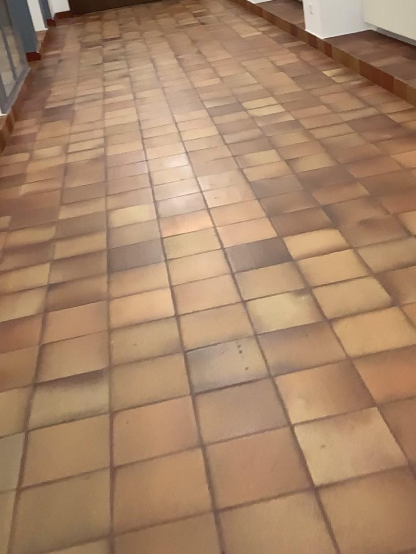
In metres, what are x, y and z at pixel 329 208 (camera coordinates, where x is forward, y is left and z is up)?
(3.46, -0.55, 0.31)

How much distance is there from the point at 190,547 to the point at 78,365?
3.13 ft

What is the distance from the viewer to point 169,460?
2.10 m

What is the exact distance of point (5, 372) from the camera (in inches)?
105

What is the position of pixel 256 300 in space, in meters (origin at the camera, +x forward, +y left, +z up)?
(2.82, -0.18, -0.08)

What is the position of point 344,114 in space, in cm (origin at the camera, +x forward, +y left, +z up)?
(478, -85, 102)

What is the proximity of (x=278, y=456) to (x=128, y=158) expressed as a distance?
9.55ft

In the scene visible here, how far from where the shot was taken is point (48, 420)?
2.37 metres

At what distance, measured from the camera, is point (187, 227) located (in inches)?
140

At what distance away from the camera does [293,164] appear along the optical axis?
4077 mm

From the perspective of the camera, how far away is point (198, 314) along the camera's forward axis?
2794 mm

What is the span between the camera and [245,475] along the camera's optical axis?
6.56 feet

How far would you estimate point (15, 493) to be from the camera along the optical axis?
2095 millimetres

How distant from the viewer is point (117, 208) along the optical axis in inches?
154
